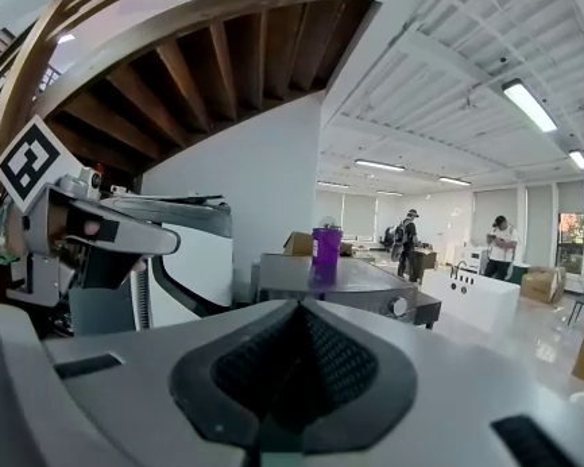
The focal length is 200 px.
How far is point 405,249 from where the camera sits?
4169 mm

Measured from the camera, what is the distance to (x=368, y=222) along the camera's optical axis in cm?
517.7

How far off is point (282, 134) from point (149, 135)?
1.251m

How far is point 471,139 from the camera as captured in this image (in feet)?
8.110

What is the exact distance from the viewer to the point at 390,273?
2.943 ft

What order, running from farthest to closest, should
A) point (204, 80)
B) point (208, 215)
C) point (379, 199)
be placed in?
point (379, 199)
point (204, 80)
point (208, 215)

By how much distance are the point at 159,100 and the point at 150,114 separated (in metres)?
0.143

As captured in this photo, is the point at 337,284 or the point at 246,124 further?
the point at 246,124

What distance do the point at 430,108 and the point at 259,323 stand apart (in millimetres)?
3085

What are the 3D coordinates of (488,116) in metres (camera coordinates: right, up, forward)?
(2.649, 1.464, 1.716)

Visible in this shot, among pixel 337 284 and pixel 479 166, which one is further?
pixel 479 166

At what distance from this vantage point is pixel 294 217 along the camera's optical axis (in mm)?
2051

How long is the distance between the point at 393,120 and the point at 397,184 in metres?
2.498

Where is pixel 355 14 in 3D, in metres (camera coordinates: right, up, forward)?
(0.431, 1.543, 0.897)

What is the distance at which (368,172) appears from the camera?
174.16 inches

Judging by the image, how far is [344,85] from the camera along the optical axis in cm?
159.4

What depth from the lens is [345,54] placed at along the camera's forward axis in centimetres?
127.3

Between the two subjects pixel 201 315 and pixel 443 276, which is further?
pixel 443 276

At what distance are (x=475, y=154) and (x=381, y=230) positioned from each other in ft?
9.608

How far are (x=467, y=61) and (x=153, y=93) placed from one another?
2568 millimetres

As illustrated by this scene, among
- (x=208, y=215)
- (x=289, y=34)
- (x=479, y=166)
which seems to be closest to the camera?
(x=208, y=215)

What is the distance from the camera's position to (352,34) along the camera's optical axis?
1099mm

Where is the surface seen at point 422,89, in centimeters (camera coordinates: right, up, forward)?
(148.0, 158.4, 166.3)
